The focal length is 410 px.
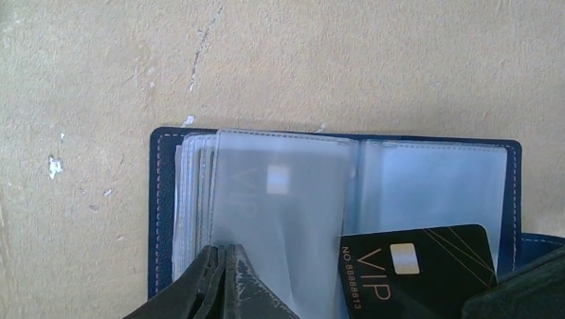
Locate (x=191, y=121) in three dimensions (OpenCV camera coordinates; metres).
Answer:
(-0.037, -0.015, 0.163)

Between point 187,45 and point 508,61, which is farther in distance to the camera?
point 508,61

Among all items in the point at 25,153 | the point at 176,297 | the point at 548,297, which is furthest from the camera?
the point at 25,153

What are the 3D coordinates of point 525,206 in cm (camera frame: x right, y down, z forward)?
(10.9, 2.2, 19.3)

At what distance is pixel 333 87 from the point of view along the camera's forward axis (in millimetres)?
176

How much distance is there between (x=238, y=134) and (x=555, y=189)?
148 mm

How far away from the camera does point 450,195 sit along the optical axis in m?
0.169

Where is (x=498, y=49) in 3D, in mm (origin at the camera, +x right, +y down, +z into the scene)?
(94, -48, 191)

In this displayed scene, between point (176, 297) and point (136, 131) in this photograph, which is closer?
point (176, 297)

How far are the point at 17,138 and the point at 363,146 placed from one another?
0.135 metres

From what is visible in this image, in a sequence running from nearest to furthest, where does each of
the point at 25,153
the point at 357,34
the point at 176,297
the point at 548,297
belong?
1. the point at 176,297
2. the point at 548,297
3. the point at 25,153
4. the point at 357,34

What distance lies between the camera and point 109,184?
15.6cm

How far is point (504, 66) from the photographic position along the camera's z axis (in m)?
0.192

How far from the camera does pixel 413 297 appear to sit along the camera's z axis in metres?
0.144

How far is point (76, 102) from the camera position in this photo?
15.4cm

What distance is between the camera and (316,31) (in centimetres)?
17.5

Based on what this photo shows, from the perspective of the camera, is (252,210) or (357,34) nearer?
(252,210)

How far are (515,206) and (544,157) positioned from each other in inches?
1.14

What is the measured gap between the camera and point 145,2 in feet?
0.527

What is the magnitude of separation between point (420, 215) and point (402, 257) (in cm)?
2.8

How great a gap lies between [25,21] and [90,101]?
39 millimetres

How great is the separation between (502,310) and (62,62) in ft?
0.571

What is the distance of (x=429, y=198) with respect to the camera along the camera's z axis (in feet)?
0.551
